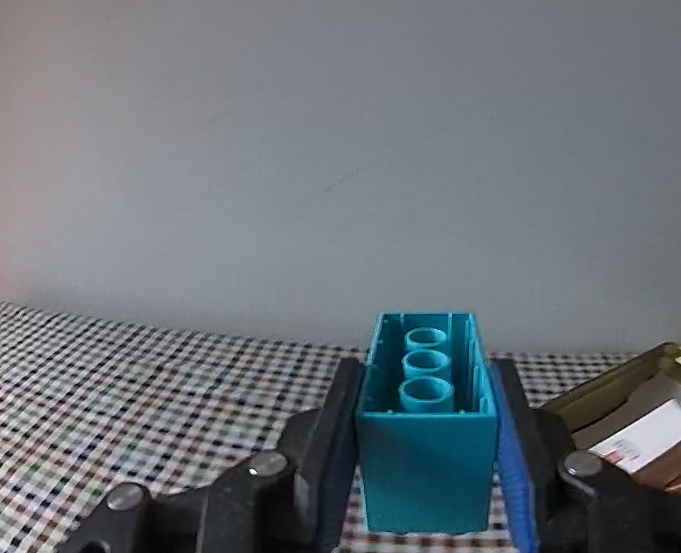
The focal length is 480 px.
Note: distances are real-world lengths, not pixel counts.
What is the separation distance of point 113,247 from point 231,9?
27.5 centimetres

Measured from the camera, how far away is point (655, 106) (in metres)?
0.380

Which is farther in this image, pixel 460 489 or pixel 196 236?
pixel 196 236

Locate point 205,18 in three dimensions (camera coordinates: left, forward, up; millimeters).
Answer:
(137, 406, 237)

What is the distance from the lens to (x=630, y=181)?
41.0cm

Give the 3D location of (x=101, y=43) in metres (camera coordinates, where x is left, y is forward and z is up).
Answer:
(0.258, 0.424, 0.229)

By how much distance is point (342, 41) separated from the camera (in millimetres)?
401

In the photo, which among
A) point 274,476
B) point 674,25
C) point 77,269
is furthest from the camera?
point 77,269

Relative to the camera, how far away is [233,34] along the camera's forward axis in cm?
40.9

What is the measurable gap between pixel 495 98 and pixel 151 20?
34.3 centimetres

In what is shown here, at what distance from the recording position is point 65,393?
36.8 centimetres

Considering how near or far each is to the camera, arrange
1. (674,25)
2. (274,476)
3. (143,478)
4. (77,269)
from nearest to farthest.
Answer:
(274,476)
(143,478)
(674,25)
(77,269)

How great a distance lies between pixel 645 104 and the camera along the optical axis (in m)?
0.381

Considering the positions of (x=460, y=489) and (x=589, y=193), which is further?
(x=589, y=193)

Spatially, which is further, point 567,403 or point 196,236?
point 196,236

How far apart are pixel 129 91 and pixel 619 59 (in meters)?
0.479

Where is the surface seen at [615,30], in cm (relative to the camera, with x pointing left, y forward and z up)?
(-24.8, 36.1, 22.9)

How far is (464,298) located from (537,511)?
0.421 meters

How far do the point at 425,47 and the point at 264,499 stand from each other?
0.409 meters

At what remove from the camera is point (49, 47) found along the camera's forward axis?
430 mm

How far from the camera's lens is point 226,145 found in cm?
44.7

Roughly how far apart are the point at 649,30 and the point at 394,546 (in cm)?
48.1

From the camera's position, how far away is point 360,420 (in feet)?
0.331
